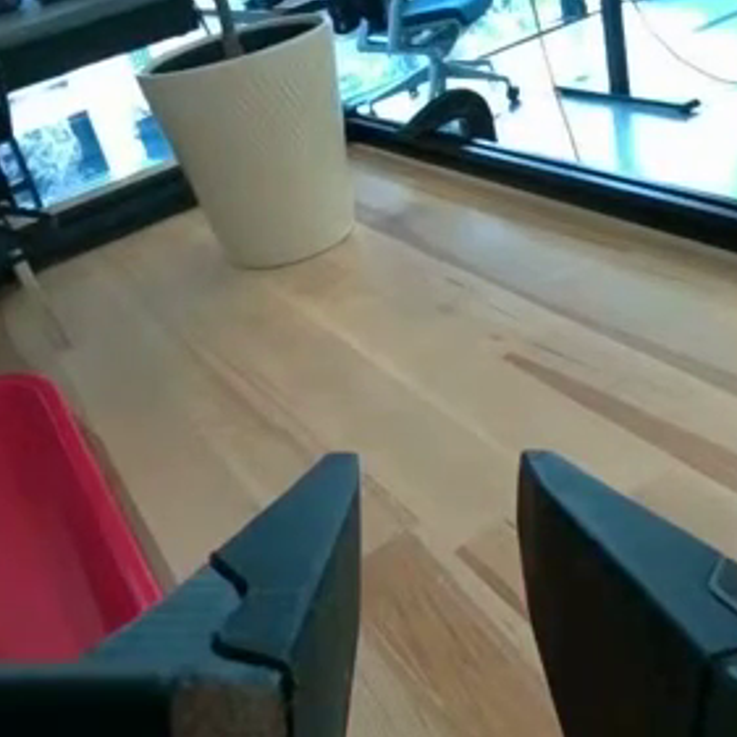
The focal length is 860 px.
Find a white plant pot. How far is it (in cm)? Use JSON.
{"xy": [250, 116], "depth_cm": 51.3}
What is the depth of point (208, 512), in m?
0.365
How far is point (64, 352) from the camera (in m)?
0.541
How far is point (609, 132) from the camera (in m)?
3.174
